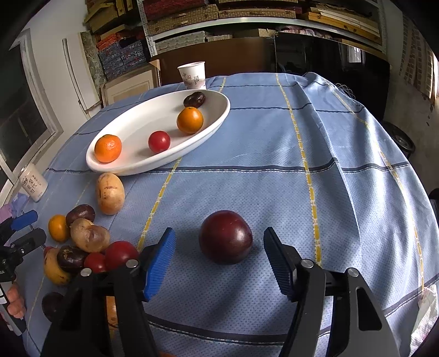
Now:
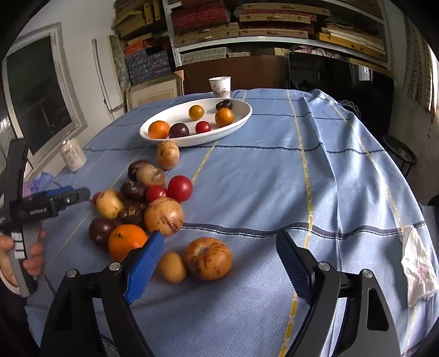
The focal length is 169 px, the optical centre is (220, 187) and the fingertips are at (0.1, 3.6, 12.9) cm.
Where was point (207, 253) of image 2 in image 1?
out of view
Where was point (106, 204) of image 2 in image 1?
[51, 272]
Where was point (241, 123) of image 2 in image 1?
[214, 129]
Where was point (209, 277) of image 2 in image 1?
out of view
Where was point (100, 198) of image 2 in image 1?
[45, 262]
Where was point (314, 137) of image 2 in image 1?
[322, 146]
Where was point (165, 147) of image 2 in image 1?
[102, 187]
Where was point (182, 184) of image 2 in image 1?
[121, 253]
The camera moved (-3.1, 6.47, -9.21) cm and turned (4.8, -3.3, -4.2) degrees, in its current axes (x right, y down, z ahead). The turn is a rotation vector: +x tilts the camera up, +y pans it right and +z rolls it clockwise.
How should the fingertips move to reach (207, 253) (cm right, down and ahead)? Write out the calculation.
Match in image 1: out of view, so can't triangulate
Depth by eye ~ 13.0 cm
Right of the camera ~ -1.1 cm
Down from the camera ~ 5.4 cm
From the fingertips = (right, down, depth) - fingertips = (-1.1, 5.4, 13.0) - (0.1, 3.6, 12.9) = (-1.2, 1.8, 0.1) cm
Would closing now pinch that exact spot? maybe
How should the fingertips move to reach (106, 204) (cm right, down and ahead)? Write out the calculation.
Match in image 1: (51, 272)
Lens distortion: too large to triangulate
Depth by eye ~ 18.7 cm
Right of the camera ~ -15.2 cm
Down from the camera ~ 2.2 cm
From the fingertips = (right, down, depth) - fingertips = (-15.2, 2.2, 18.7) - (0.1, 3.6, 12.9) = (-15.3, -1.4, 5.8) cm
Would closing now pinch that exact spot? no
